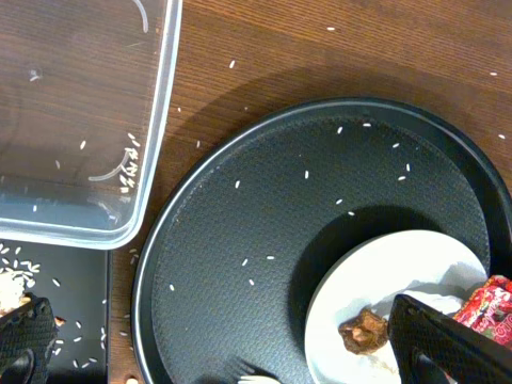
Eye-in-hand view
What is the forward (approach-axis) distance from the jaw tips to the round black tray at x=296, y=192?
Something like 19.7 cm.
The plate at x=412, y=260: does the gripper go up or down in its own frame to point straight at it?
For pointing at the plate at x=412, y=260, the required vertical shift in the end effector's frame is down.
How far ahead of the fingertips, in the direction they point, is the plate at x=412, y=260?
Estimated 19.3 cm.
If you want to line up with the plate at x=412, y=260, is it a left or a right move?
I'd say right.
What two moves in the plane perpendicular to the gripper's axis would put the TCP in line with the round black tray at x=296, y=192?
Move 6.1 cm to the right and 5.9 cm down.
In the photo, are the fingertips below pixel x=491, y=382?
No.
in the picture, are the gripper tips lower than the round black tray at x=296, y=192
Yes.
